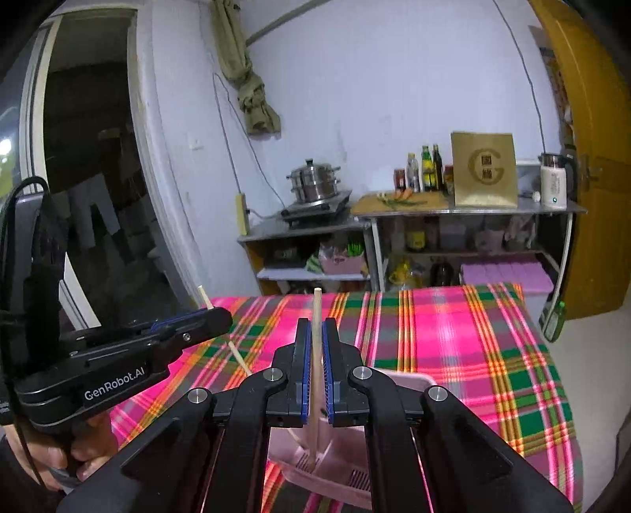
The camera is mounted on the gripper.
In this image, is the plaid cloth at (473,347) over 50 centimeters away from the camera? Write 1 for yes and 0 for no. 0
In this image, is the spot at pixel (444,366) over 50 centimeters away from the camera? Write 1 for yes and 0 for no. 0
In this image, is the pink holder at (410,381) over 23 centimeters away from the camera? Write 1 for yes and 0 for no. 0
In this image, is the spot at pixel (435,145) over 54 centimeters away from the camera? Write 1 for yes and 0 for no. 1
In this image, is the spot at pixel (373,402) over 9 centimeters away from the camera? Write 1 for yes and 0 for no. 0
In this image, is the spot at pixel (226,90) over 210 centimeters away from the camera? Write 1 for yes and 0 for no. 0
